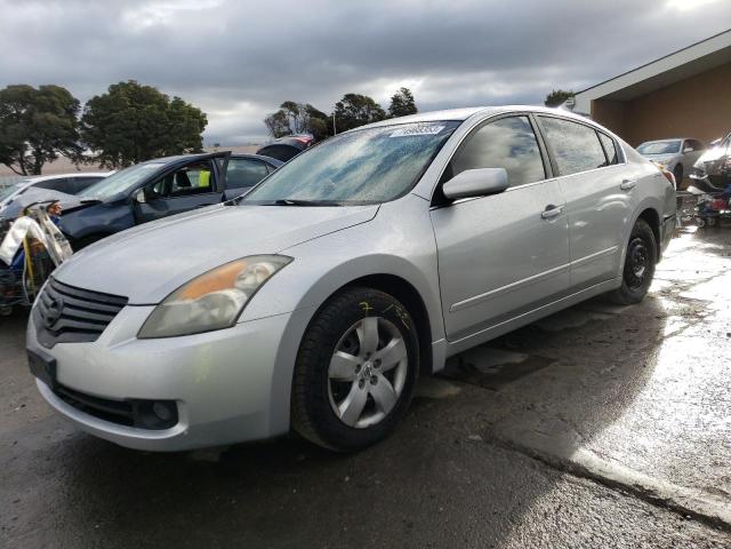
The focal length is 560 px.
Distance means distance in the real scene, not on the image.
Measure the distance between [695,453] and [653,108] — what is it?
2339cm

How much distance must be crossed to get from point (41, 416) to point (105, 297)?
58.2 inches

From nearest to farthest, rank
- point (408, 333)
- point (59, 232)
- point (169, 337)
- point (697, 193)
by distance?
point (169, 337)
point (408, 333)
point (59, 232)
point (697, 193)

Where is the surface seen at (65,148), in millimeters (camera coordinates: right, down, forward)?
(-23181, -9758, 43469)

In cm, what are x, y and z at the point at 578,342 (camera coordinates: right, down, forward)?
(147, 47, 389)

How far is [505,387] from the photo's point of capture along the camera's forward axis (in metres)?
3.23

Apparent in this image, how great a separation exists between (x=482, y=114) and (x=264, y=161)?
181 inches

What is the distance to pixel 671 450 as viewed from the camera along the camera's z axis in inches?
96.8

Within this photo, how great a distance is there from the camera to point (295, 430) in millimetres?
2404

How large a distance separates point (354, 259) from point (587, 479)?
132 centimetres

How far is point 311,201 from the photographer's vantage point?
3.09m

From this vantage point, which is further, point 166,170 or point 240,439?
point 166,170

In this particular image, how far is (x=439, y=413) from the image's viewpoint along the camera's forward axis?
2965mm

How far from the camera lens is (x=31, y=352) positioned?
2590mm

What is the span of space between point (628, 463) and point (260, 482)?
156 centimetres

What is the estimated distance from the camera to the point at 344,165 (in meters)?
3.39

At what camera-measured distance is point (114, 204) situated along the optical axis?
6.01m

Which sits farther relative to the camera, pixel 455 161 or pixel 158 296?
pixel 455 161

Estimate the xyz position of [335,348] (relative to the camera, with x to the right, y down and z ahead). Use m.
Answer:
(-0.13, 0.31, 2.38)

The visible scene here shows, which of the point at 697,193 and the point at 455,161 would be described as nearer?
the point at 455,161

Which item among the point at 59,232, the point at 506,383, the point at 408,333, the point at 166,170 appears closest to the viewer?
the point at 408,333

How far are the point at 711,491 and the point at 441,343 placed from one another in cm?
128

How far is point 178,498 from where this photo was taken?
2352 millimetres
